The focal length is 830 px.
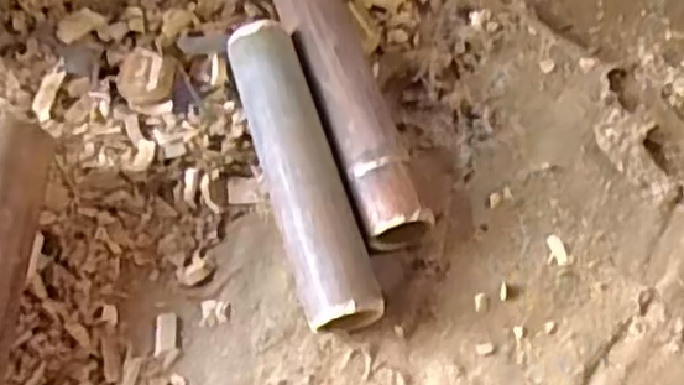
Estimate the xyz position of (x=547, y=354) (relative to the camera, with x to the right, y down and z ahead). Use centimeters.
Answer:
(15.1, 11.9, 60.7)

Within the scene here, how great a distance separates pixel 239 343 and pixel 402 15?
13.18 inches

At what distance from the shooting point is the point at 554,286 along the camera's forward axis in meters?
0.632

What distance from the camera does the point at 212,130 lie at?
0.702m

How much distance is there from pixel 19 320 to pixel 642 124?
514 mm

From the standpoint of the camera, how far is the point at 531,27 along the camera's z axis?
74.2 centimetres

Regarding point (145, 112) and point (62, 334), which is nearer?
point (62, 334)

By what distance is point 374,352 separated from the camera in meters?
0.619

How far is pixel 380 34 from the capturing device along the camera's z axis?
0.753m

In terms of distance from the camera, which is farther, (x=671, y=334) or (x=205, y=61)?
(x=205, y=61)

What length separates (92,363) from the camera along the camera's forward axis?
0.624 m

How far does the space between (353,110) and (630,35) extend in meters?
0.290

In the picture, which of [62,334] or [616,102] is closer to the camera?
[62,334]

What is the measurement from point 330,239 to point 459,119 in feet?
0.569

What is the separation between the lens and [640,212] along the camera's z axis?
65.5 centimetres

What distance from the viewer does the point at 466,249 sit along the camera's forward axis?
0.651m

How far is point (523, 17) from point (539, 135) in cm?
12.4

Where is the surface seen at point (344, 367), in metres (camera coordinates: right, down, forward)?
(0.002, 0.127, 0.616)

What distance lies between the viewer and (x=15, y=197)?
619 mm

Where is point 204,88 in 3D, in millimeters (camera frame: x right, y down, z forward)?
(-119, -91, 728)

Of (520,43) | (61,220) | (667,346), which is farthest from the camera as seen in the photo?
(520,43)

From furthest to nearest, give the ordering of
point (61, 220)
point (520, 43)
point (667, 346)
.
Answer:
1. point (520, 43)
2. point (61, 220)
3. point (667, 346)

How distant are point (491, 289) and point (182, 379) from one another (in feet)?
0.780
